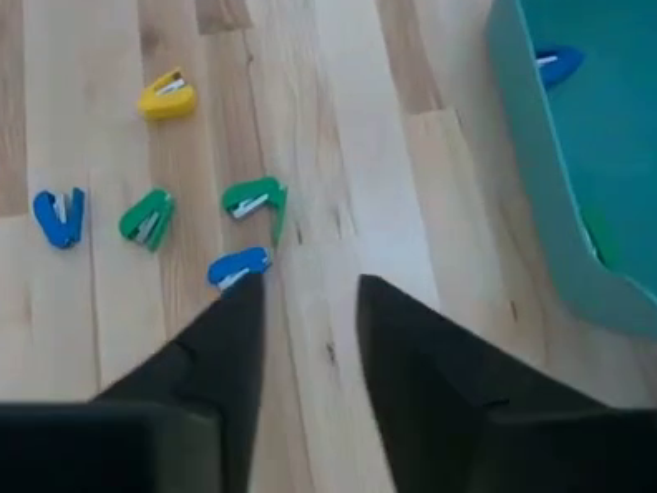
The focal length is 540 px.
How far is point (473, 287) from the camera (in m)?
0.340
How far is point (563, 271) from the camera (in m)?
0.311
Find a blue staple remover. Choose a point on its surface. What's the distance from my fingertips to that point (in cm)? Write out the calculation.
Where the fingertips would meet: at (314, 294), depth ~ 10.9 cm
Blue staple remover: at (63, 228), depth ~ 34.7 cm
Forward = object depth - fingertip depth = 34.7 - 10.9 = 23.8 cm
Right of the fingertips ~ -13.9 cm
Down from the fingertips ~ -0.2 cm
Total distance = sqrt(forward**2 + right**2 + down**2) = sqrt(23.8**2 + (-13.9)**2 + (-0.2)**2) = 27.6 cm
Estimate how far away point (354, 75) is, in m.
0.379
